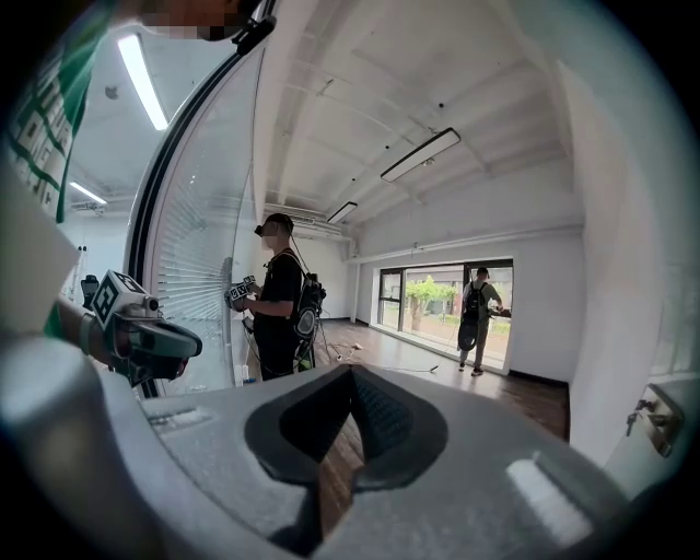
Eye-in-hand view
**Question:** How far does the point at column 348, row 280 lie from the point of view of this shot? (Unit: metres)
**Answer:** ~5.77 metres

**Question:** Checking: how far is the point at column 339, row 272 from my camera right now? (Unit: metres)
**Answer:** ~5.60 metres

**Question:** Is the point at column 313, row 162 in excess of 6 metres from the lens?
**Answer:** No

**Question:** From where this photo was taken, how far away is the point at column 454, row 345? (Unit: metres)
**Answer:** ~2.99 metres

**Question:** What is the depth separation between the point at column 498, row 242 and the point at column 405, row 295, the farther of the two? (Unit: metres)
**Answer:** ~2.10 metres

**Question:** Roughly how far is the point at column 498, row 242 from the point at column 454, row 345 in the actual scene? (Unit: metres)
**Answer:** ~2.17 metres

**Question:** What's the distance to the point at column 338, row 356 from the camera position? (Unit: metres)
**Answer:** ~2.76 metres

